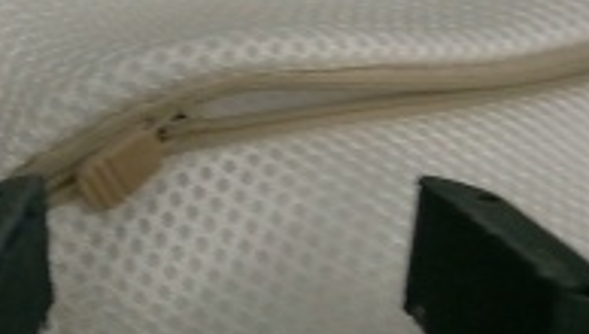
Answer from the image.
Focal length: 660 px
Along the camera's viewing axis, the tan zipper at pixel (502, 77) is 6.5 inches out.
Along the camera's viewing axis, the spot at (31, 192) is 3.4 inches out.
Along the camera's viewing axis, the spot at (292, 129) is 5.6 inches out.
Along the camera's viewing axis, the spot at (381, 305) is 4.4 inches out.
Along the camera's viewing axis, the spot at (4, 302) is 2.8 inches out.
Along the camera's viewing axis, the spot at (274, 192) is 5.2 inches out.
